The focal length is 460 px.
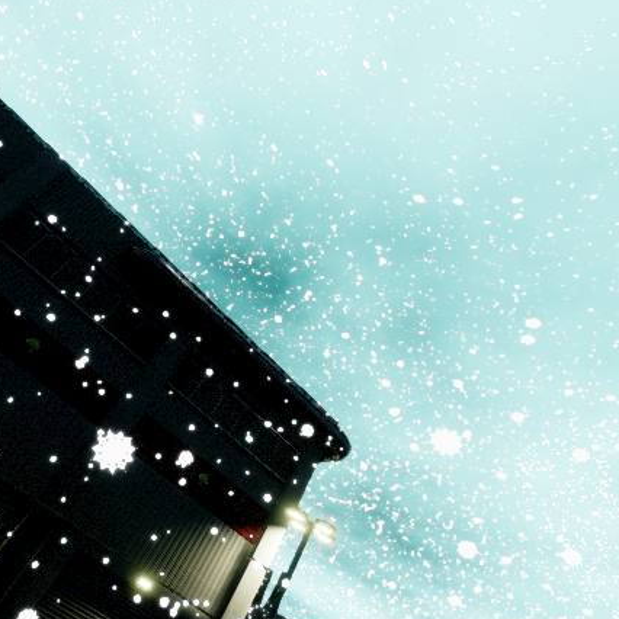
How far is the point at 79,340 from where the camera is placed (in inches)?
635

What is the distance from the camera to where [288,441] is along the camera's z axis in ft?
67.9

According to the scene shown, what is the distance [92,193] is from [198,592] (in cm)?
1584

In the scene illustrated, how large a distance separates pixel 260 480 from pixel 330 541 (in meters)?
3.97

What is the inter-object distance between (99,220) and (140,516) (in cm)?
1141

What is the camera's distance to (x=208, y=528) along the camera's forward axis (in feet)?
55.9

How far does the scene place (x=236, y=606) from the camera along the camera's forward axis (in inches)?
653

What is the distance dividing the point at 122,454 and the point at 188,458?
2753mm

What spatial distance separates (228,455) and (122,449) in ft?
58.3

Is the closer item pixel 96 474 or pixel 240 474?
pixel 96 474

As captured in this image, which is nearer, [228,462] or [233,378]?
[228,462]

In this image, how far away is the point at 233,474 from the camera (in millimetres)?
18419

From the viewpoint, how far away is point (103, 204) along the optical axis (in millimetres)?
18383

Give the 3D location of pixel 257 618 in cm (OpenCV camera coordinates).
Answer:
(-638, 3774, 5277)

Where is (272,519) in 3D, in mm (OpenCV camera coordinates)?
(-1613, 8904, 18717)

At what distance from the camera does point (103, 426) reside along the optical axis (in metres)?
15.6

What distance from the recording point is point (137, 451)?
16.2m

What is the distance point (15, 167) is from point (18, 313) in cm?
585

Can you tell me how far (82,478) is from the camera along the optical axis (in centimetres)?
1458

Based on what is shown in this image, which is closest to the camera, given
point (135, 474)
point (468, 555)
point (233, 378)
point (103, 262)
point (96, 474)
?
point (468, 555)

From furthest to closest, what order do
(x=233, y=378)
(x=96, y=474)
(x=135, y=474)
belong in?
(x=233, y=378), (x=135, y=474), (x=96, y=474)

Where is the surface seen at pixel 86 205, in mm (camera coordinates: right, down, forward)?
(-8769, -3967, 17914)

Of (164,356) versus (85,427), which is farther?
(164,356)
